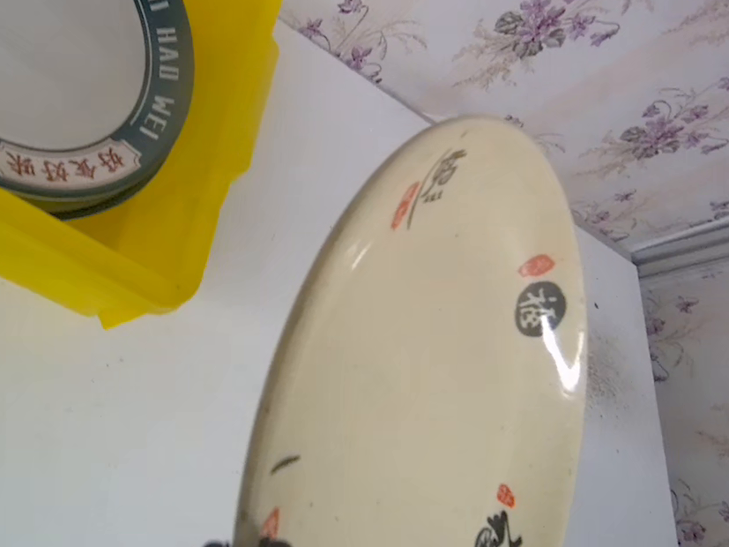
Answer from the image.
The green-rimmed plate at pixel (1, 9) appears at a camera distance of twenty-five centimetres.
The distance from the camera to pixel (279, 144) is forty-five centimetres.
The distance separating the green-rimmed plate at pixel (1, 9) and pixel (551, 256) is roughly twenty-six centimetres.
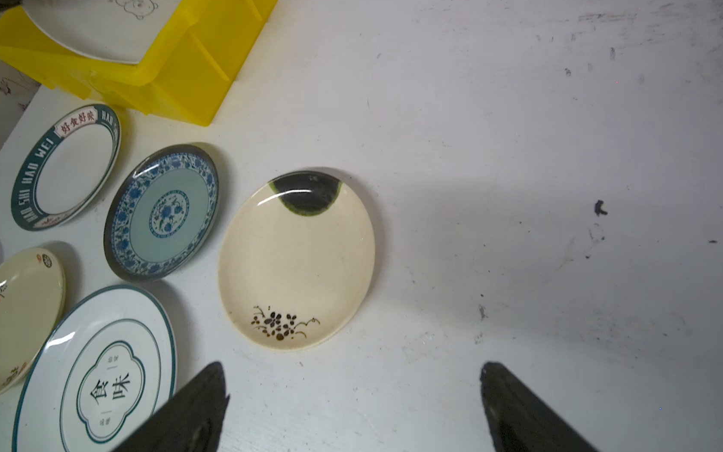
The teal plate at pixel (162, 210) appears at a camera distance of thirty-three centimetres.
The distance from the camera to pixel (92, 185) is thirty-seven centimetres.
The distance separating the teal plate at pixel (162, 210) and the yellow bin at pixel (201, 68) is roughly sixteen centimetres.
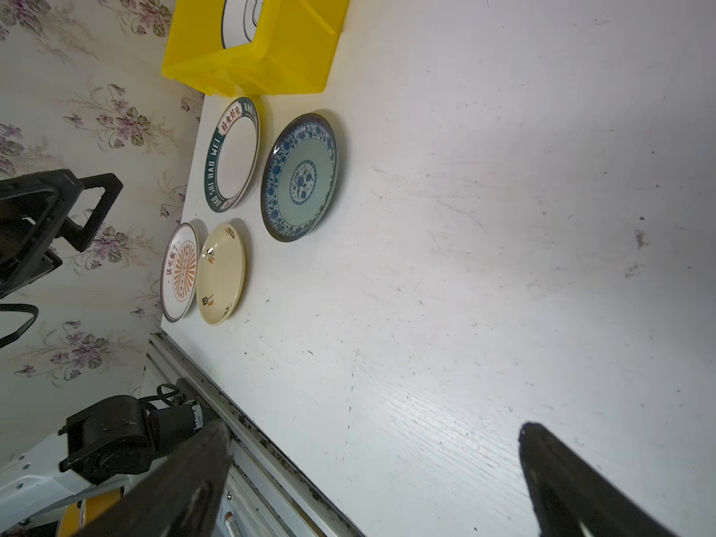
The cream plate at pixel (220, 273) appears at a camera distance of fifty-one centimetres.
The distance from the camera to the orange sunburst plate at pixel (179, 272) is sixty-three centimetres.
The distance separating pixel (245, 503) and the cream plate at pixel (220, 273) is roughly thirty-one centimetres.
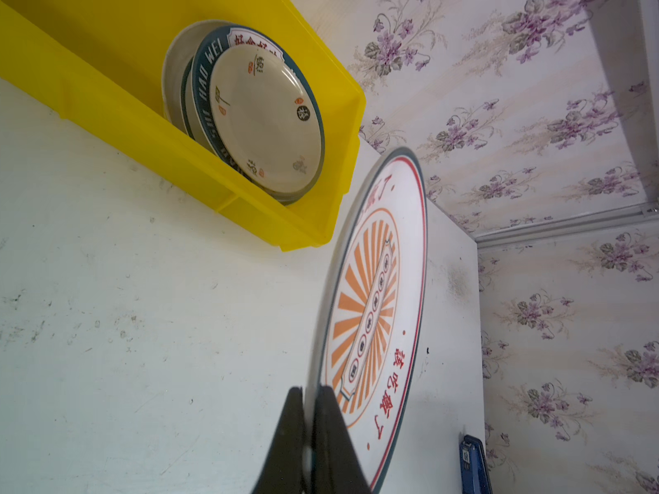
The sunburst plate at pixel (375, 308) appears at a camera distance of seventeen centimetres.
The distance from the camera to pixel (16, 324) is twenty centimetres.
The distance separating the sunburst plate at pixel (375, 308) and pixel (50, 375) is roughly twenty-six centimetres.
